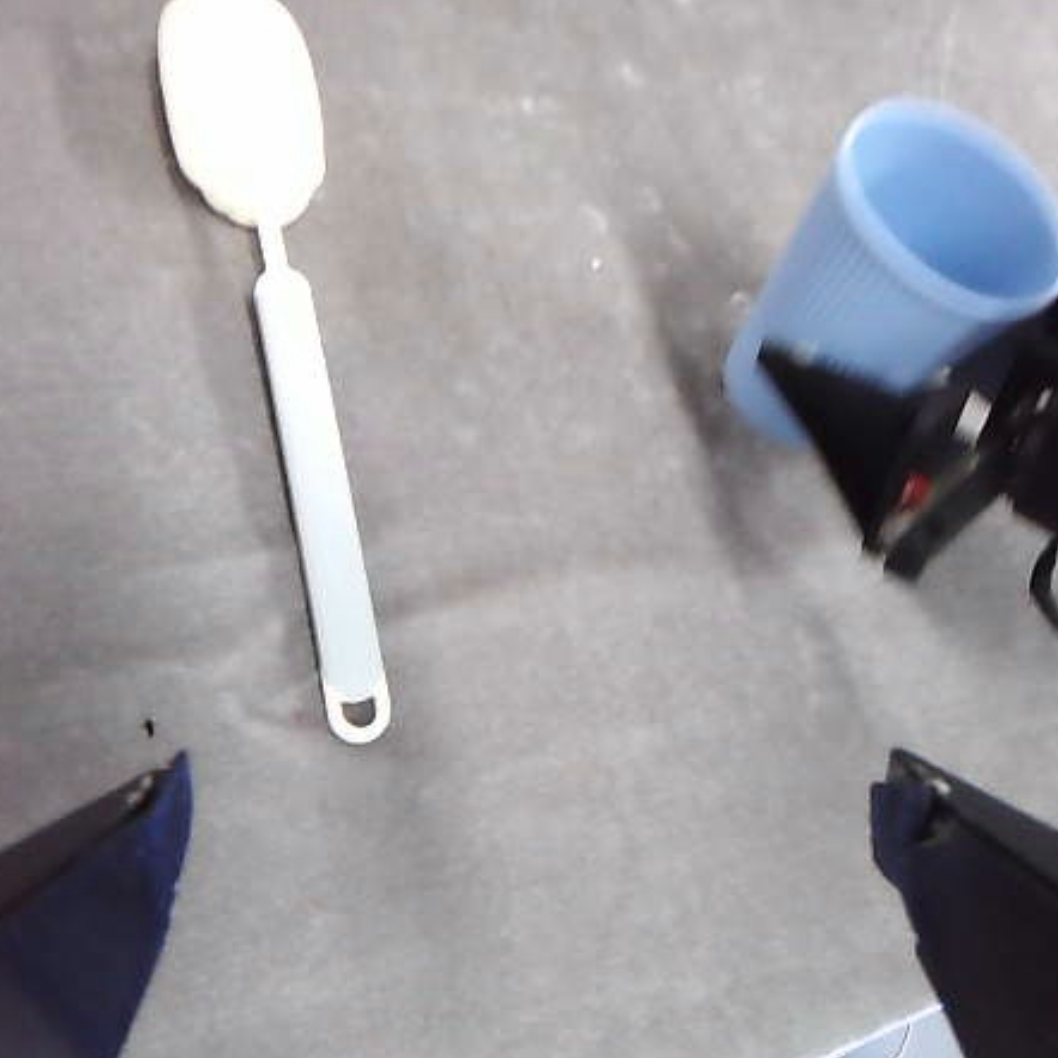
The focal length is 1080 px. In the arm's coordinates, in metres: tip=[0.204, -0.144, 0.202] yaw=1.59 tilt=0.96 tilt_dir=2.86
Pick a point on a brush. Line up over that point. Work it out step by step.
Brush: pixel (290, 403)
Where the gripper would land: (250, 1029)
Gap right in the picture ≈ -0.016 m (measured in the arm's xy plane; from this camera angle, the point appears right of the landing spot)
Gap up in the picture ≈ 0.189 m
Picture right, in the arm's axes = (cos(yaw), sin(yaw)) = (cos(1.59), sin(1.59)) = (-0.019, 1.000)
Picture up, in the arm's axes = (-sin(yaw), cos(yaw)) = (-1.000, -0.019)
Move = gap right × picture right + gap up × picture up = -0.016 × (-0.019, 1.000) + 0.189 × (-1.000, -0.019) = (-0.189, -0.020) m
Target = tip + move = (0.204, -0.144) + (-0.189, -0.020) = (0.015, -0.164) m
Length of the move = √((-0.189)² + (-0.020)²) = 0.190 m
Lined up before the move (within 0.02 m)? 0.190 ≥ 0.02, so no
